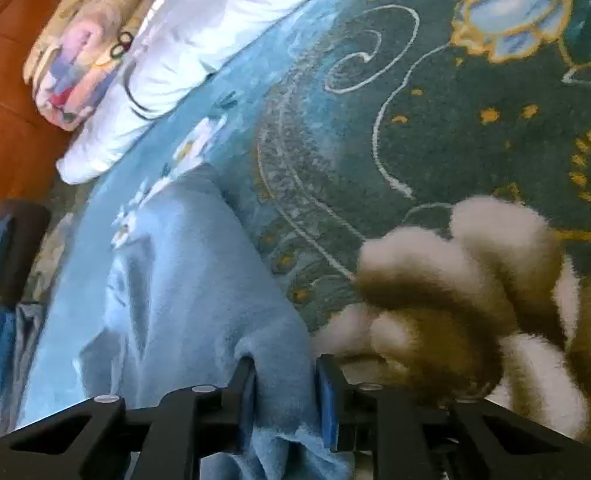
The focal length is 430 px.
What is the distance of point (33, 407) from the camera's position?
0.49 meters

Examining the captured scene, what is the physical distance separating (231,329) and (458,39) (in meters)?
0.19

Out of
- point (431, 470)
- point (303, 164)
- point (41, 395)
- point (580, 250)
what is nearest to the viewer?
point (431, 470)

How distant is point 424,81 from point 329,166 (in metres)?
0.07

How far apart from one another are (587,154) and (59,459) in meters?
0.17

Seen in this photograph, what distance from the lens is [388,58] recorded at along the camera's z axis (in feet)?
0.82

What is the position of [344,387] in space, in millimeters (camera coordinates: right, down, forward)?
(12, 36, 103)

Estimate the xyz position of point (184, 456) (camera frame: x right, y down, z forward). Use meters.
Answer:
(-0.018, 0.036, 0.066)

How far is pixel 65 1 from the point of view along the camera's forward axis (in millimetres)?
1068

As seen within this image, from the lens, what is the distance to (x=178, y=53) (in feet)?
1.55

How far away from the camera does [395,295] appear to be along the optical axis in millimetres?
171

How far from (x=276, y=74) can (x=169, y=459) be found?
1.121ft

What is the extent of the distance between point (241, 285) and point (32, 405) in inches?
20.57

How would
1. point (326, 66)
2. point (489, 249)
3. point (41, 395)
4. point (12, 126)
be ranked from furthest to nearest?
point (12, 126) > point (41, 395) > point (326, 66) > point (489, 249)

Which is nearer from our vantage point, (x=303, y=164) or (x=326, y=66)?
(x=303, y=164)

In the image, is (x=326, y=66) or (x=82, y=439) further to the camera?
(x=326, y=66)

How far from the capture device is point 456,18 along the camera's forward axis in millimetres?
220

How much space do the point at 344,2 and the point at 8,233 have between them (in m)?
0.89

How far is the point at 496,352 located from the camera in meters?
0.13

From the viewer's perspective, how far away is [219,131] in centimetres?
39.3

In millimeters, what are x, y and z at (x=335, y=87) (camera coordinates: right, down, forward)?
(26, -100, 278)

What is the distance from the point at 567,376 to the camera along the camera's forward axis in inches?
4.29

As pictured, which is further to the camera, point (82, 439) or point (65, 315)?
point (65, 315)
